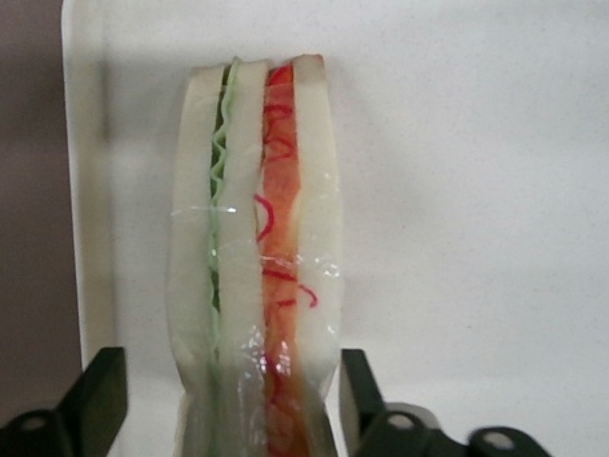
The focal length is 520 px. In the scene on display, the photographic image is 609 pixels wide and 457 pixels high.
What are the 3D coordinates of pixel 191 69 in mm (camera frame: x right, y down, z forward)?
(-41, -58, 184)

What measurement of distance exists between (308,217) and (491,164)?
0.090 m

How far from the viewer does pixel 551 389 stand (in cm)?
24.3

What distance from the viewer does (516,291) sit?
0.224m

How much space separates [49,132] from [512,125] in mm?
178

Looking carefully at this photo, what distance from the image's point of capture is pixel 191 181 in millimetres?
157

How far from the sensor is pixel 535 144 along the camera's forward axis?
7.91 inches

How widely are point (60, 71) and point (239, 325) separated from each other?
0.120m

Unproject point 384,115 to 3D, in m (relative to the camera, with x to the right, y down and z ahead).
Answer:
(0.030, -0.043, 0.194)

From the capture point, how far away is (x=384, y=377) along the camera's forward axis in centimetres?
23.8

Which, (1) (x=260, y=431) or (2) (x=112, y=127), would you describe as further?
(2) (x=112, y=127)

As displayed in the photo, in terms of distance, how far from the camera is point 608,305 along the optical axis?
0.228m

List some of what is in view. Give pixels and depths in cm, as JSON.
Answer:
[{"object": "tray", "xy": [511, 141], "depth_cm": 20.0}, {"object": "sandwich", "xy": [256, 300], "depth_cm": 14.6}]

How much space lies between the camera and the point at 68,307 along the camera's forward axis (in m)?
0.222

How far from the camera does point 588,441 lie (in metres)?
0.255

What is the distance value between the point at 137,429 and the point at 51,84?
0.526 ft

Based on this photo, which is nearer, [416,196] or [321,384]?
[321,384]

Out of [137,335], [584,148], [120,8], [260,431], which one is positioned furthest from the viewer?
[137,335]
